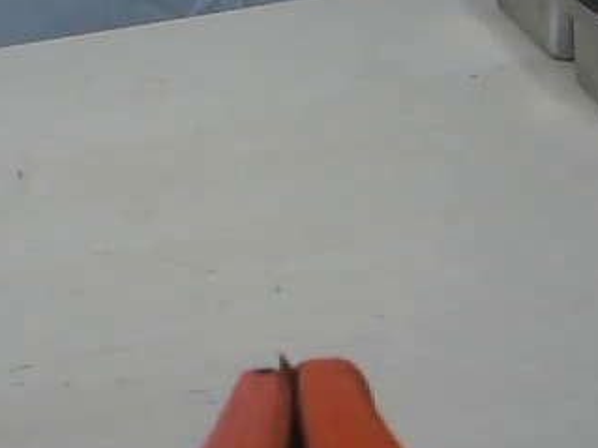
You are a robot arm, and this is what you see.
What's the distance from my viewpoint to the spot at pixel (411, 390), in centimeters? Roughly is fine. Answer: 36
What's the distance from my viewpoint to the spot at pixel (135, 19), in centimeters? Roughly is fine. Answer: 73
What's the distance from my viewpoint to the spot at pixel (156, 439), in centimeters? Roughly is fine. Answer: 36
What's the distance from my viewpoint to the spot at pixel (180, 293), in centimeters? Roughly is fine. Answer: 42
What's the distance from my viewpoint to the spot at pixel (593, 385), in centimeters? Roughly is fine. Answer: 36
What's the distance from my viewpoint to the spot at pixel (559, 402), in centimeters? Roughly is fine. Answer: 35
